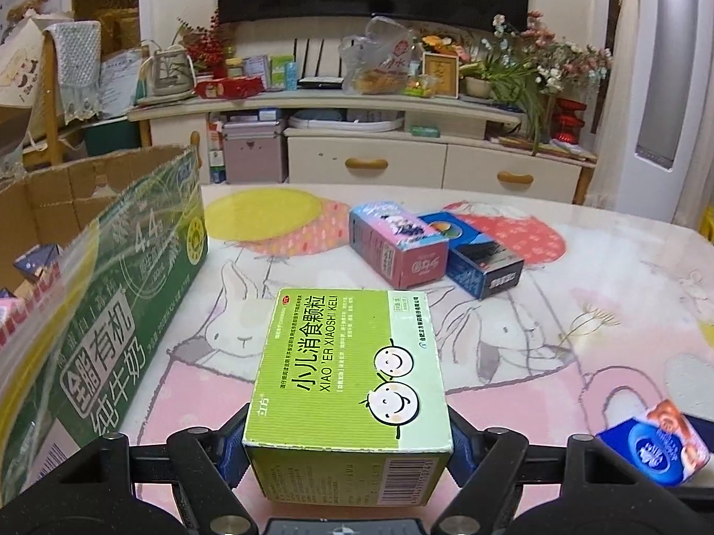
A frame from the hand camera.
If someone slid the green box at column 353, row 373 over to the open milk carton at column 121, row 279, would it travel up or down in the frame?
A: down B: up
B: up
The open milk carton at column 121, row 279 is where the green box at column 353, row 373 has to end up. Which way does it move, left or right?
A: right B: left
B: left
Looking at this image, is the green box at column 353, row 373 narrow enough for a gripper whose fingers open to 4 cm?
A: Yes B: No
B: No
